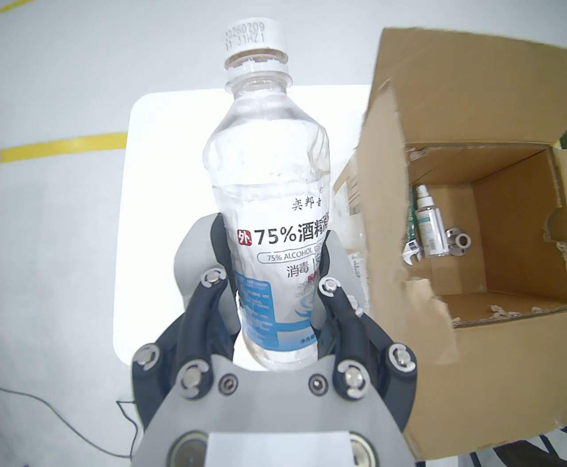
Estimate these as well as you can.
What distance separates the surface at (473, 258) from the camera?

About 39.7 centimeters.

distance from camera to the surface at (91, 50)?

Around 119.7 centimeters.

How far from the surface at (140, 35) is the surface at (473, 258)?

About 195.3 centimeters.

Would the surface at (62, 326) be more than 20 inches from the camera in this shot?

yes

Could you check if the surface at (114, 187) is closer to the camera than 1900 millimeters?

yes

